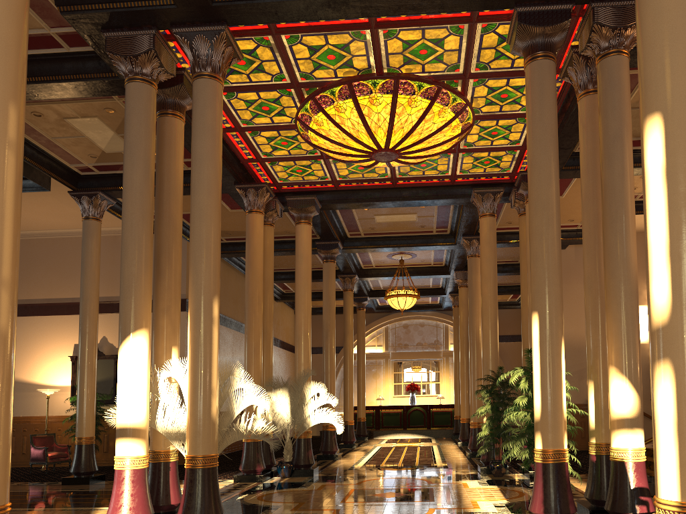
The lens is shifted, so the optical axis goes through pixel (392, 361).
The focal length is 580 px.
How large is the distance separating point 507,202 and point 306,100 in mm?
5733

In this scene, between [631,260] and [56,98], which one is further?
[56,98]

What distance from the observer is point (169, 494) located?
737 cm

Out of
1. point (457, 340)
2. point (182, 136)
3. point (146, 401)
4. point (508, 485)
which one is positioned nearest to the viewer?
point (146, 401)

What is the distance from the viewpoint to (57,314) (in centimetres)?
1553

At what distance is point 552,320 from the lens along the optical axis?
6396 millimetres

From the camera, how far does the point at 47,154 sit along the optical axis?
35.2 feet

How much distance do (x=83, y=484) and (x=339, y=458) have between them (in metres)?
6.35

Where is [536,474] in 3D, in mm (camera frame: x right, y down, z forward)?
(1639, 1257, 6405)

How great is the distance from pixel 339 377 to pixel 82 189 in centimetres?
1763

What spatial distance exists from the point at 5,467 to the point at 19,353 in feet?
47.5

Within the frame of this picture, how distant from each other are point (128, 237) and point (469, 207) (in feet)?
27.6

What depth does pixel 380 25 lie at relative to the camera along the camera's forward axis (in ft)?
23.8

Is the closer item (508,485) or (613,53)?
(613,53)

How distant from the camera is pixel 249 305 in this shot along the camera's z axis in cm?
1153

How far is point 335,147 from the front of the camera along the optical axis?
31.9 feet

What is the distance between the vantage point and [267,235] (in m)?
12.5

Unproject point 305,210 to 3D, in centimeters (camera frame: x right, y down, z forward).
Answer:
(-183, -320, 1242)

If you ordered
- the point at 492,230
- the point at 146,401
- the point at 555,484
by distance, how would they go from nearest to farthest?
1. the point at 555,484
2. the point at 146,401
3. the point at 492,230

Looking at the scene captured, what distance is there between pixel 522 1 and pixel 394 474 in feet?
27.7

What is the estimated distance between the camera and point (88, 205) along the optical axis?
1185cm

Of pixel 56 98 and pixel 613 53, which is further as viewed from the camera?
pixel 56 98

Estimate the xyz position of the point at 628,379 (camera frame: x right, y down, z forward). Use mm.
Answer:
(2591, 200, 6301)
